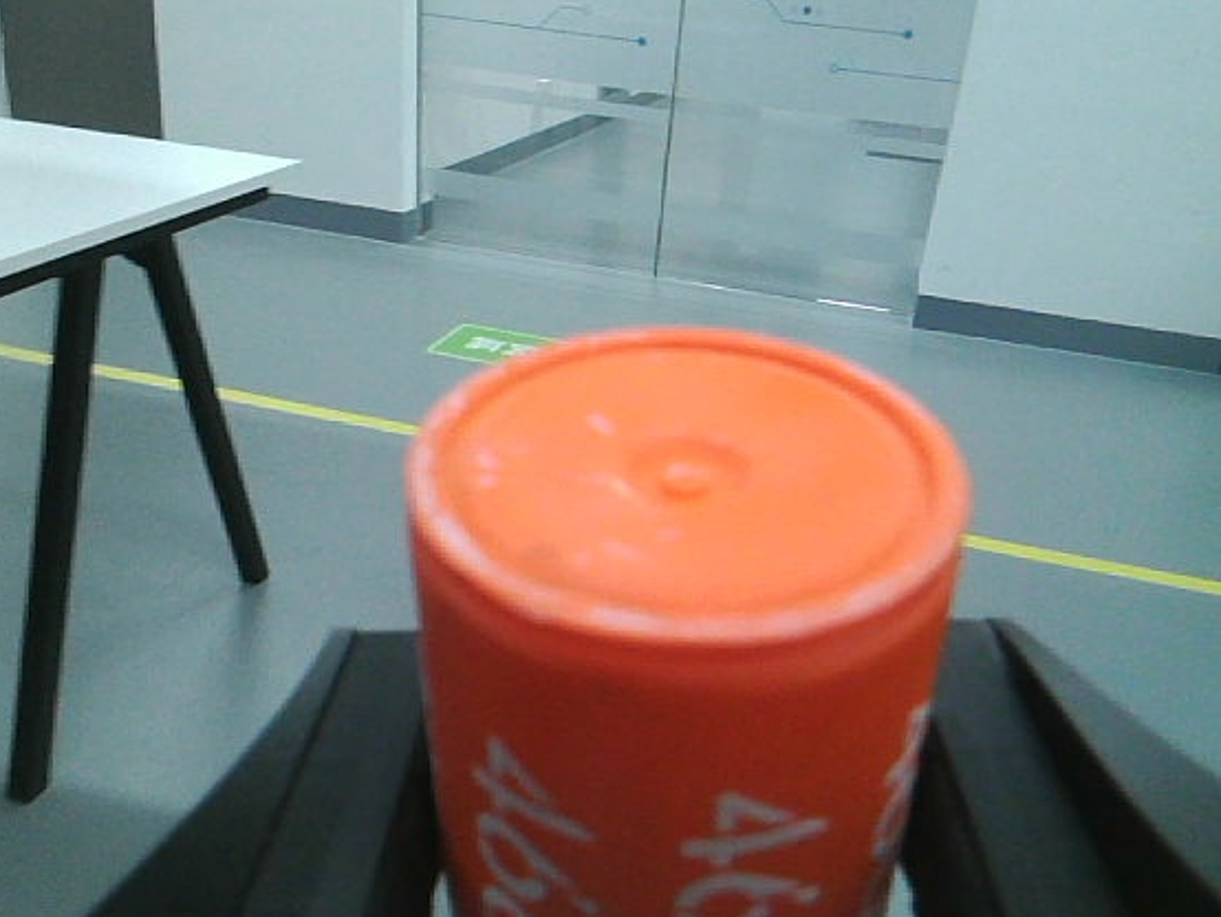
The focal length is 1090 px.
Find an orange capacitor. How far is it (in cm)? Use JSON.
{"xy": [693, 635], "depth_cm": 7.0}
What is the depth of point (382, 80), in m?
3.613
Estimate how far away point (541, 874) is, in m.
0.082
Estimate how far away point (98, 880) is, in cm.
126.8
